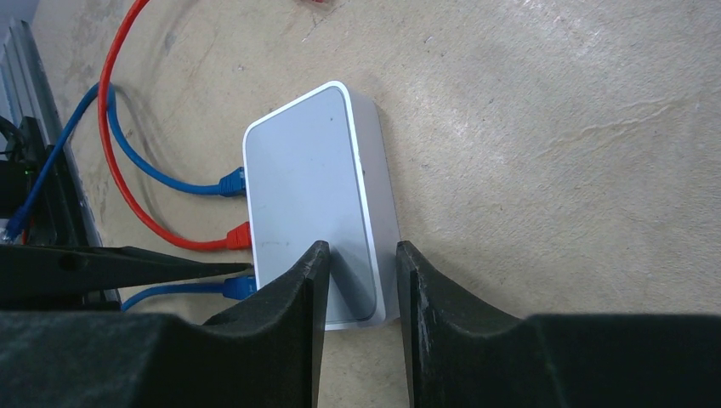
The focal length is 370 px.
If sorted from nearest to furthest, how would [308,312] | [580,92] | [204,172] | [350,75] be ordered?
[308,312] → [580,92] → [350,75] → [204,172]

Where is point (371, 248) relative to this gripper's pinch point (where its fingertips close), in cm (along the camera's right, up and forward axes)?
(0.3, 1.1, -0.7)

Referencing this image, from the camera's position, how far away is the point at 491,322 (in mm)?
80

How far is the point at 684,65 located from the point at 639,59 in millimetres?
12

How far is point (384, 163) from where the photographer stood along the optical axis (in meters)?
0.164

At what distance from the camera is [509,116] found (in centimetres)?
13.8

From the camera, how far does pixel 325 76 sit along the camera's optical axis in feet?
0.624

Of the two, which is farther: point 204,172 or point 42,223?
point 42,223

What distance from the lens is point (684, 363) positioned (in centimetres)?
3.1

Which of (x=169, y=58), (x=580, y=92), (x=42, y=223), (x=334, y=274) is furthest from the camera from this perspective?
(x=42, y=223)

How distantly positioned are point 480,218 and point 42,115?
1.695ft

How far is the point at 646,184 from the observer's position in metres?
0.113

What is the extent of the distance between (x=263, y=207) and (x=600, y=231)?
139 mm

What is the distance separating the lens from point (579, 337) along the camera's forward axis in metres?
0.033

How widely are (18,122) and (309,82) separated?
0.502m

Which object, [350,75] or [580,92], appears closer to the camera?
[580,92]

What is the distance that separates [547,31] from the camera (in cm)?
13.2

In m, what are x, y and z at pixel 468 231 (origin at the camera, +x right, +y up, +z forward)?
(0.039, -0.009, 0.144)

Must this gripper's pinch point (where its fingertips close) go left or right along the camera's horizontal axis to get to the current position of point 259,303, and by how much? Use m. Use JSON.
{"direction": "left", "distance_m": 0.026}

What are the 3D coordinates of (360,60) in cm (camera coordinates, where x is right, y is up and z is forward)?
(-0.3, 7.2, 17.8)

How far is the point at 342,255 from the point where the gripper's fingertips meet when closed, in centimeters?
1.1

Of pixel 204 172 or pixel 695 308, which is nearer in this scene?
pixel 695 308

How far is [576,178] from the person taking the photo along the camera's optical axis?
0.408 ft

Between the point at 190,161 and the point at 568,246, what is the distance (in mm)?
236

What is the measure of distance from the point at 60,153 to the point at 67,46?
0.409ft

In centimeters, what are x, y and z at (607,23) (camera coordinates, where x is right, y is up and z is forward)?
(8.0, 6.2, 12.2)

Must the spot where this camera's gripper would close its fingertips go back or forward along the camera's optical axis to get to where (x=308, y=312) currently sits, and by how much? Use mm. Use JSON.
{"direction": "back", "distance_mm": 49}
